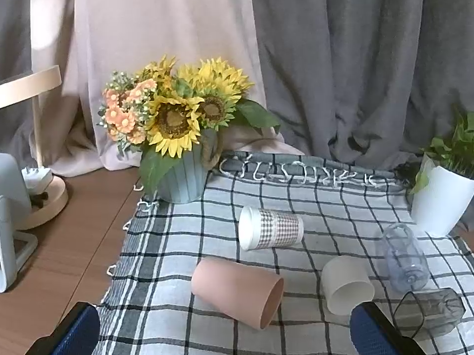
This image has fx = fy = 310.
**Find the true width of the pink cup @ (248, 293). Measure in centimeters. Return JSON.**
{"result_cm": 6.6}

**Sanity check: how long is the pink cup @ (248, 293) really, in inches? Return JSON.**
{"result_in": 4.6}

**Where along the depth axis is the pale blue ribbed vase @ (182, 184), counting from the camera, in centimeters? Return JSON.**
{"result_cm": 57.0}

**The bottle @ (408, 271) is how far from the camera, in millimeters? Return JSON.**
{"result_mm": 437}

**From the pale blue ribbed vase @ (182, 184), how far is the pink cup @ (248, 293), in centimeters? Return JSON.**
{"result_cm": 29.2}

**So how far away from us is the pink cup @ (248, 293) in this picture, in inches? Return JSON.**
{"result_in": 13.5}

